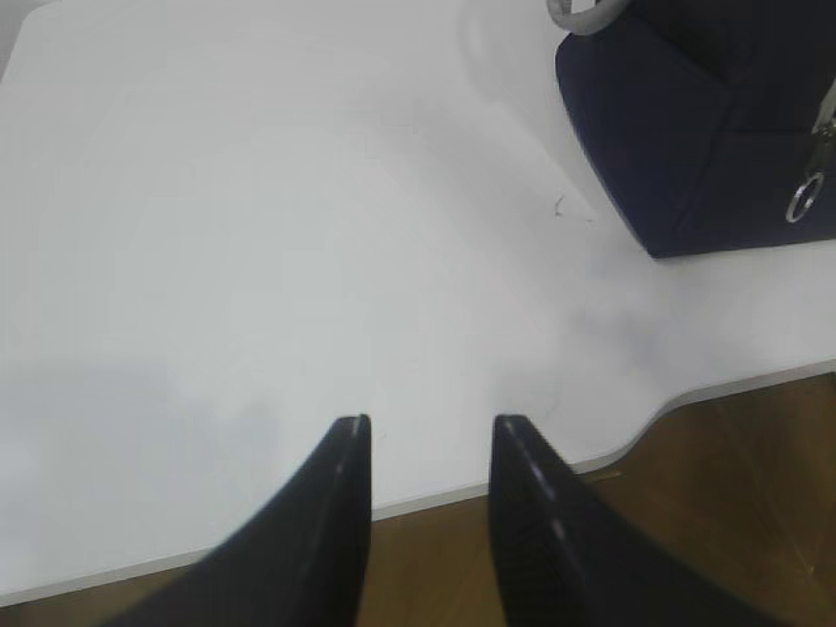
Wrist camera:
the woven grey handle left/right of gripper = Right.
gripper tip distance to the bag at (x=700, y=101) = 11 in.
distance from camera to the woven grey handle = 15 in.
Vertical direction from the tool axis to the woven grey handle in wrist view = Up.
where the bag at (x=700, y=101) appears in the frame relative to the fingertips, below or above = Above.
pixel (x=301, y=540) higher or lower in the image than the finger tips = Lower.
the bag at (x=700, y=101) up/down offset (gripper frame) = 2 in up.
